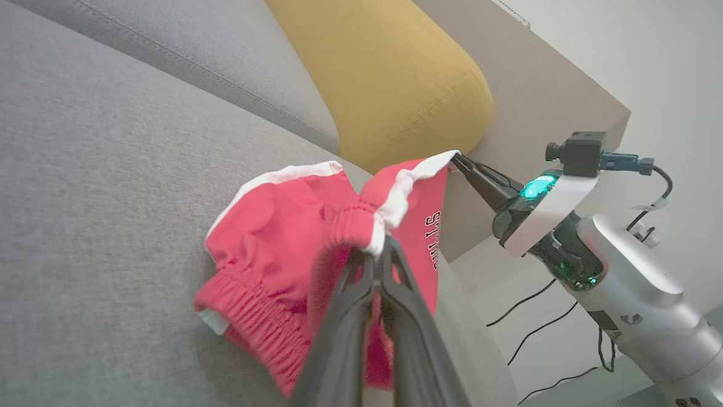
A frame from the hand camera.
Input: What's the distance from my viewpoint to the spot at (178, 370)? Report lengths in millimetres.
Output: About 135 millimeters
Input: Less than 500 millimeters between the lens and the spot at (337, 120)? Reply YES or NO.
Output: NO
Input: 200 millimeters: is the spot at (96, 27) farther than that from the camera? Reply YES or NO.
Output: YES
Input: Please compute the straight-line distance between the spot at (81, 340) and the spot at (655, 141). Report lengths in millimetres.
Output: About 1244 millimeters
Input: Depth reading at the spot at (655, 141)? Report lengths in millimetres.
Output: About 838 millimeters
Input: Can you tell if the spot at (81, 340) is closer to the camera than the spot at (375, 102)? Reply YES or NO.
Output: YES
Input: Give me the range from the camera to the spot at (409, 66). Report lengths in millimetres.
Output: About 692 millimeters
